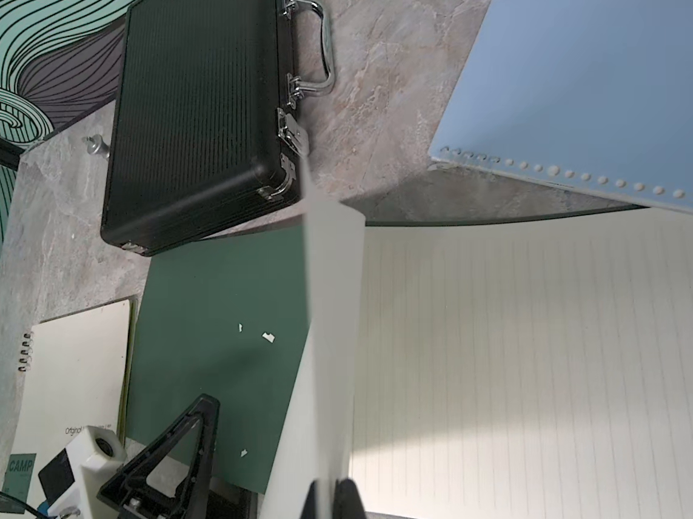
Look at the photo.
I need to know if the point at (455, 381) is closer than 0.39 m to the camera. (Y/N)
Y
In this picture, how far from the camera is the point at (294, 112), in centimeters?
About 38.2 cm
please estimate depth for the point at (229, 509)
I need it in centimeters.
About 31.1 cm
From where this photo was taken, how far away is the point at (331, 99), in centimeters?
About 39.0 cm
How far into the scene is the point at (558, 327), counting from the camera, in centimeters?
About 25.8 cm
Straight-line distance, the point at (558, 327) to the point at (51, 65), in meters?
About 0.686 m
